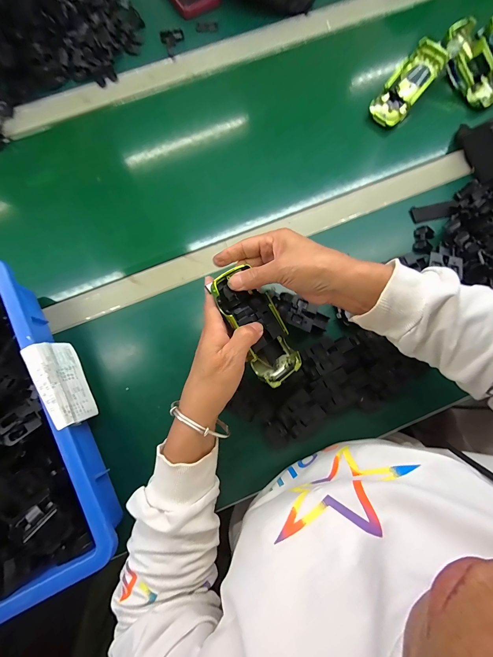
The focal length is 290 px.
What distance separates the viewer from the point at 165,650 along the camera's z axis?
22.2 cm

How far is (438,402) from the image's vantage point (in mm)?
346

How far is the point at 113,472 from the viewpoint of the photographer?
36.5 centimetres

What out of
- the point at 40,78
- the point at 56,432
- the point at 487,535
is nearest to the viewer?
the point at 487,535

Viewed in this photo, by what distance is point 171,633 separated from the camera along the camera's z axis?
231mm

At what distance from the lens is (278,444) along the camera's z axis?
0.373 m

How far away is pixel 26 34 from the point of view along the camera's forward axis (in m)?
0.481

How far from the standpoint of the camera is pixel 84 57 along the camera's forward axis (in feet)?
1.556

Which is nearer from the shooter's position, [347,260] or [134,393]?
[347,260]

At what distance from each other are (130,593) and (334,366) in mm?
313

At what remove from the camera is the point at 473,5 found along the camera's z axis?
20.92 inches

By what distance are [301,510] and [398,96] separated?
621 mm

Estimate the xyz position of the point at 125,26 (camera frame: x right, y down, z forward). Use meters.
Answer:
(-0.212, -0.526, 0.500)

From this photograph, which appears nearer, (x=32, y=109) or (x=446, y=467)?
(x=446, y=467)

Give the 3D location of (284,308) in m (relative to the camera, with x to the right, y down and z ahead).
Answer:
(0.052, -0.027, 0.389)

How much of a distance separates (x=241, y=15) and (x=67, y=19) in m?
0.301

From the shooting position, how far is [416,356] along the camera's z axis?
30.4 centimetres

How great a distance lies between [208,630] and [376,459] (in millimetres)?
204

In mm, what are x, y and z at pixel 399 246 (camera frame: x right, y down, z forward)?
(228, -122, 426)

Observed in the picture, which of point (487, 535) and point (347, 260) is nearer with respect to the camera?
point (487, 535)

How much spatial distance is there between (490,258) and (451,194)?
127 millimetres

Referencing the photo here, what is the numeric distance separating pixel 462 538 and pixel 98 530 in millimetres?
313

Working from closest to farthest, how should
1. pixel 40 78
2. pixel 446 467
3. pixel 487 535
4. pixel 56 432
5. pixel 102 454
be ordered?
pixel 487 535
pixel 446 467
pixel 56 432
pixel 102 454
pixel 40 78
